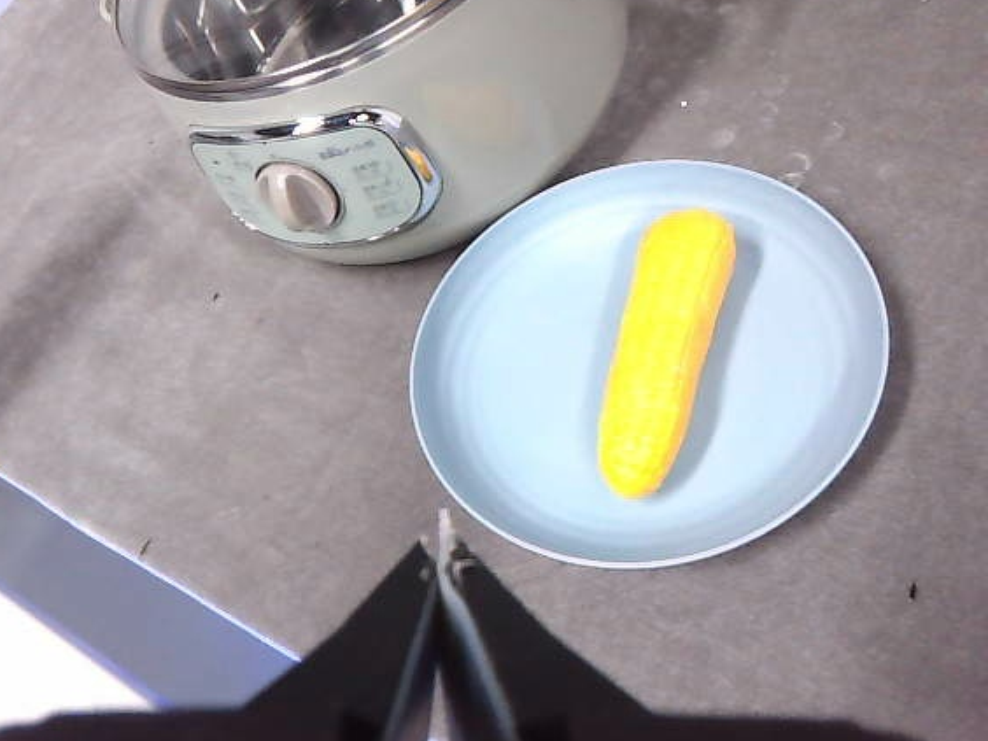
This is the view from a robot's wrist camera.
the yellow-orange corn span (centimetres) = 13
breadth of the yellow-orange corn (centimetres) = 4
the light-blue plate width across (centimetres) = 20
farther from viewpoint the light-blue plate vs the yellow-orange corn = light-blue plate
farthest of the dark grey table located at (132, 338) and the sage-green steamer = dark grey table
